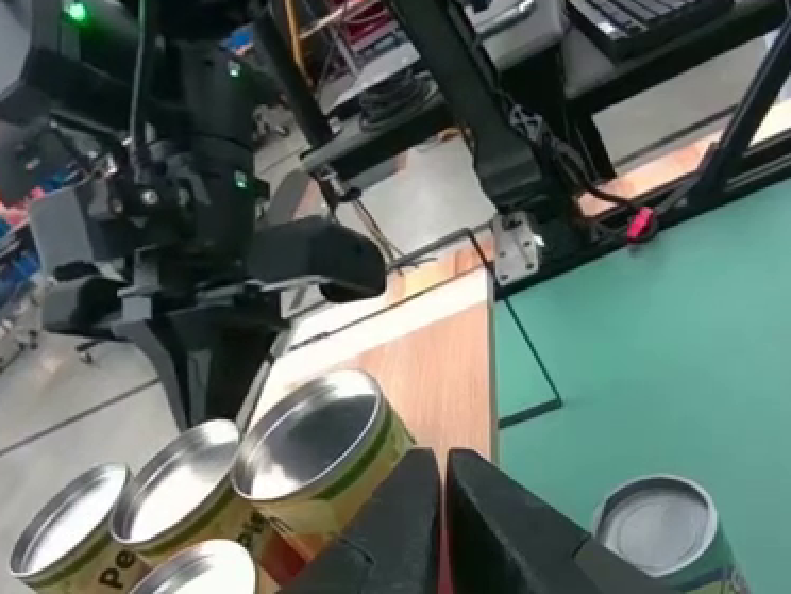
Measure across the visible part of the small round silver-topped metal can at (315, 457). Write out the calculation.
True size ≈ 6.1 cm
Opposite edges: (264, 511), (381, 391)
Size in the image = √((381 - 264)² + (511 - 391)²) = 168 px
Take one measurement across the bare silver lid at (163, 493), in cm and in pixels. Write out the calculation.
True size ≈ 6.6 cm
Opposite edges: (115, 537), (237, 428)
Size in the image = √((237 - 115)² + (537 - 428)²) = 164 px
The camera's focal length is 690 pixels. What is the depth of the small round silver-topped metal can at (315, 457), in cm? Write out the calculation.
Distance = focal length × true size / size in the image = 690 × 6.1 / 168 = 25.1 cm
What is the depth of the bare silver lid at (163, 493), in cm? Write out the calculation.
Distance = focal length × true size / size in the image = 690 × 6.6 / 164 = 27.8 cm
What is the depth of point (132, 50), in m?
0.302
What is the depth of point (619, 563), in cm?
6.8
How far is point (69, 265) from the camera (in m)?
0.286
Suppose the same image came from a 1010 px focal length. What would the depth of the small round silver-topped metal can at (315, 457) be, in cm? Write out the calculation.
Distance = focal length × true size / size in the image = 1010 × 6.1 / 168 = 36.7 cm
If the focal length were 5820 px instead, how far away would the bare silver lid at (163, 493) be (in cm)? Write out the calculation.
Distance = focal length × true size / size in the image = 5820 × 6.6 / 164 = 234.2 cm
